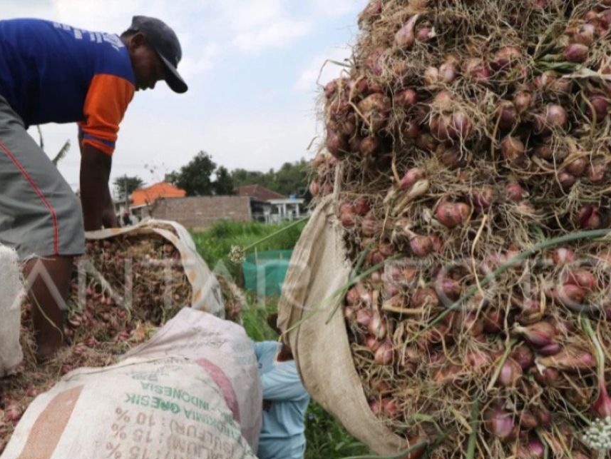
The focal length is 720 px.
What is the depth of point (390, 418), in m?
1.305
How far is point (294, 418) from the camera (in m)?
2.364
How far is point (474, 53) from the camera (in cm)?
129.8
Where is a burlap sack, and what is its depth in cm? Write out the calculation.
Position in the image: (326, 333)
Edge pixels: (311, 215), (376, 451)
Span in pixels = sqrt((376 - 311)^2 + (451 - 215)^2) = 245 px
Physical span ≈ 47.8 cm
Depth = focal length * physical span / span in pixels = 720 * 47.8 / 245 = 140.5 cm
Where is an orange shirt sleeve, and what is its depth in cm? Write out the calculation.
Position in the image: (105, 111)
Edge pixels: (95, 147), (115, 76)
Span in pixels = sqrt((115 - 95)^2 + (147 - 76)^2) = 74 px
Physical span ≈ 23.8 cm
Depth = focal length * physical span / span in pixels = 720 * 23.8 / 74 = 231.6 cm
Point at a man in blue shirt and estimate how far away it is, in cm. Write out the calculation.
Position in the image: (40, 93)
Edge pixels: (38, 355), (48, 21)
Span in pixels = sqrt((48 - 38)^2 + (355 - 21)^2) = 334 px
Physical span ≈ 100.9 cm
Depth = focal length * physical span / span in pixels = 720 * 100.9 / 334 = 217.5 cm
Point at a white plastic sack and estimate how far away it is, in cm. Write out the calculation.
Position in the image: (187, 258)
Edge pixels: (134, 225), (227, 316)
Span in pixels = sqrt((227 - 134)^2 + (316 - 225)^2) = 130 px
Physical span ≈ 44.9 cm
Depth = focal length * physical span / span in pixels = 720 * 44.9 / 130 = 248.7 cm
